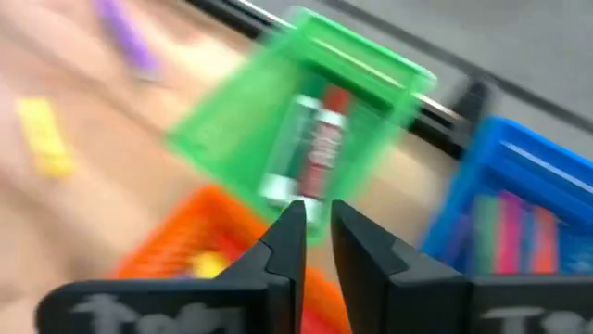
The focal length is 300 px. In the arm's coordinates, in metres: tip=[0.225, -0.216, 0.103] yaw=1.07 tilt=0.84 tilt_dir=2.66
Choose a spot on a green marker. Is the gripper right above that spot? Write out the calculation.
Green marker: at (293, 143)
Spot straight below the gripper: (312, 267)
Gap right in the image ≈ -0.014 m
Gap up in the image ≈ 0.089 m
Image right, in the arm's axes = (cos(yaw), sin(yaw)) = (cos(1.07), sin(1.07)) = (0.480, 0.877)
Image up, in the arm's axes = (-sin(yaw), cos(yaw)) = (-0.877, 0.480)
Move = gap right × image right + gap up × image up = -0.014 × (0.480, 0.877) + 0.089 × (-0.877, 0.480) = (-0.085, 0.030) m
Goal = tip + move = (0.225, -0.216) + (-0.085, 0.030) = (0.140, -0.186) m
Distance to move = √((-0.085)² + 0.030²) = 0.090 m
Lined up (within 0.02 m)? 0.090 ≥ 0.02, so no
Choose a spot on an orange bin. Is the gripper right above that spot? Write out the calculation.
Orange bin: at (210, 224)
Spot straight below the gripper: (312, 267)
Gap right in the image ≈ -0.064 m
Gap up in the image ≈ 0.020 m
Image right, in the arm's axes = (cos(yaw), sin(yaw)) = (cos(1.07), sin(1.07)) = (0.480, 0.877)
Image up, in the arm's axes = (-sin(yaw), cos(yaw)) = (-0.877, 0.480)
Move = gap right × image right + gap up × image up = -0.064 × (0.480, 0.877) + 0.020 × (-0.877, 0.480) = (-0.048, -0.047) m
Goal = tip + move = (0.225, -0.216) + (-0.048, -0.047) = (0.177, -0.263) m
Distance to move = √((-0.048)² + (-0.047)²) = 0.067 m
Lined up (within 0.02 m)? 0.067 ≥ 0.02, so no
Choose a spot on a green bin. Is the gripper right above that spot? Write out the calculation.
Green bin: at (225, 135)
Spot straight below the gripper: (312, 267)
Gap right in the image ≈ -0.064 m
Gap up in the image ≈ 0.087 m
Image right, in the arm's axes = (cos(yaw), sin(yaw)) = (cos(1.07), sin(1.07)) = (0.480, 0.877)
Image up, in the arm's axes = (-sin(yaw), cos(yaw)) = (-0.877, 0.480)
Move = gap right × image right + gap up × image up = -0.064 × (0.480, 0.877) + 0.087 × (-0.877, 0.480) = (-0.107, -0.014) m
Goal = tip + move = (0.225, -0.216) + (-0.107, -0.014) = (0.118, -0.230) m
Distance to move = √((-0.107)² + (-0.014)²) = 0.108 m
Lined up (within 0.02 m)? 0.108 ≥ 0.02, so no
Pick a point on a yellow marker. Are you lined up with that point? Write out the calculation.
Yellow marker: at (54, 162)
Spot straight below the gripper: (312, 267)
Gap right in the image ≈ -0.206 m
Gap up in the image ≈ 0.076 m
Image right, in the arm's axes = (cos(yaw), sin(yaw)) = (cos(1.07), sin(1.07)) = (0.480, 0.877)
Image up, in the arm's axes = (-sin(yaw), cos(yaw)) = (-0.877, 0.480)
Move = gap right × image right + gap up × image up = -0.206 × (0.480, 0.877) + 0.076 × (-0.877, 0.480) = (-0.166, -0.144) m
Goal = tip + move = (0.225, -0.216) + (-0.166, -0.144) = (0.059, -0.360) m
Distance to move = √((-0.166)² + (-0.144)²) = 0.220 m
Lined up (within 0.02 m)? 0.220 ≥ 0.02, so no
